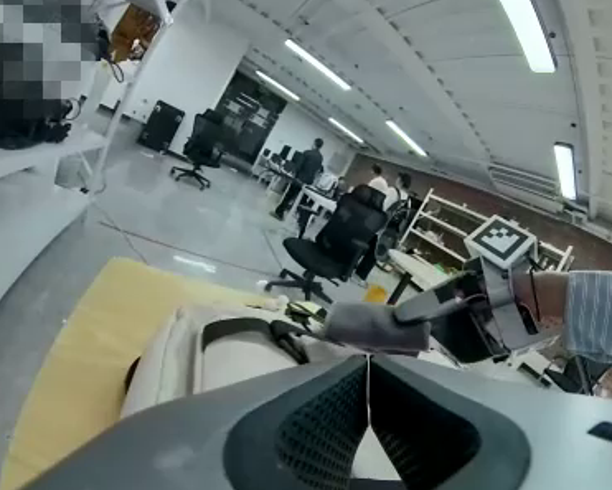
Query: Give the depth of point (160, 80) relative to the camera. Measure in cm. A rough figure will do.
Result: 401 centimetres
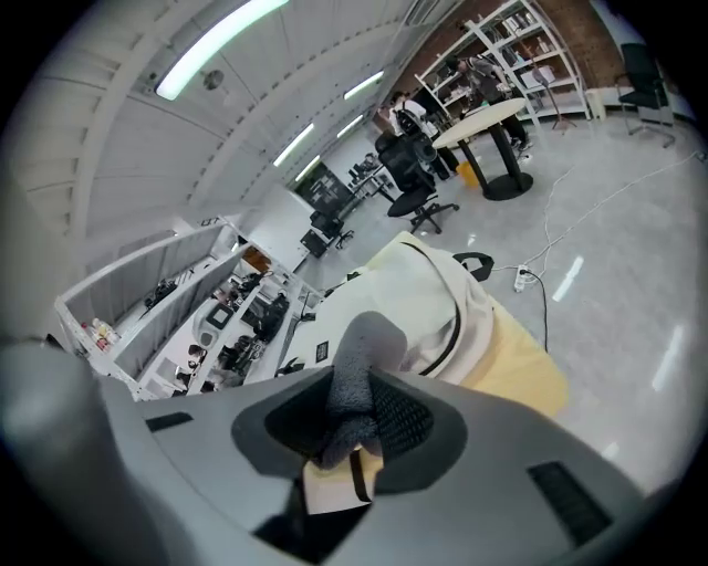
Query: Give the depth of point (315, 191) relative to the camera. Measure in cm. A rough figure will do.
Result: 515 centimetres
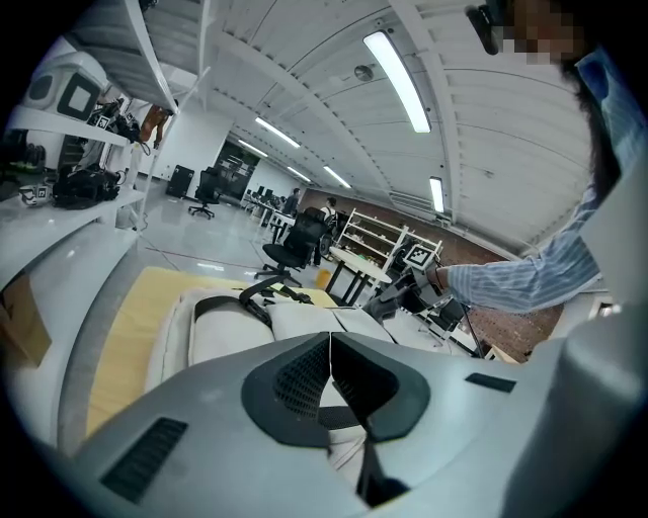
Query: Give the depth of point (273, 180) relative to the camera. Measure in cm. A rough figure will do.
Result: 477 centimetres
